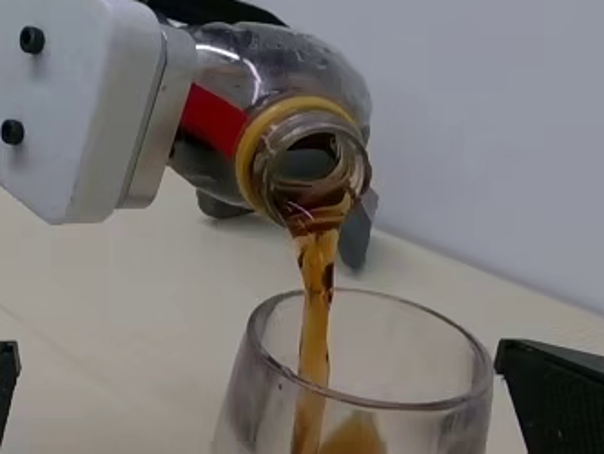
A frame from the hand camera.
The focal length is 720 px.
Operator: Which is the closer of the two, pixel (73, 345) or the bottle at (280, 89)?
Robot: The bottle at (280, 89).
